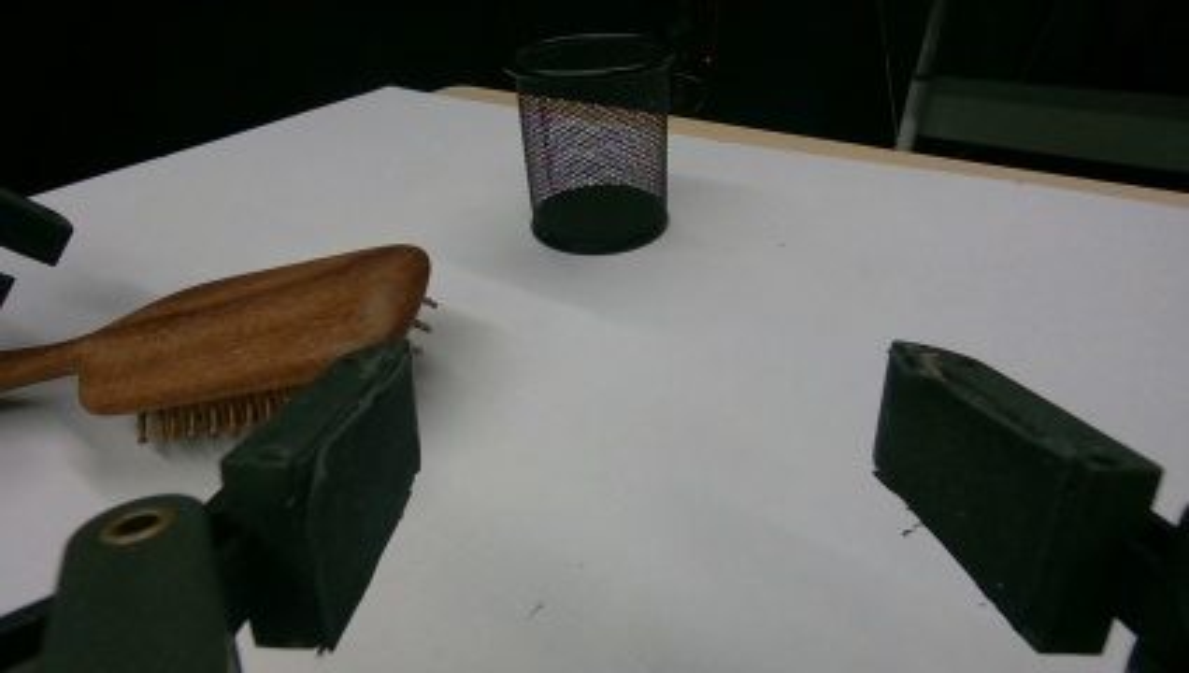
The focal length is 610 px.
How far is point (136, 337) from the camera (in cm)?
22.0
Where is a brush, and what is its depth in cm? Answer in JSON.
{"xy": [256, 337], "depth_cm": 21.3}
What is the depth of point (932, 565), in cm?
17.9
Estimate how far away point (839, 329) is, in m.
0.27
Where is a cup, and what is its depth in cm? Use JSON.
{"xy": [598, 144], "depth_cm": 30.5}
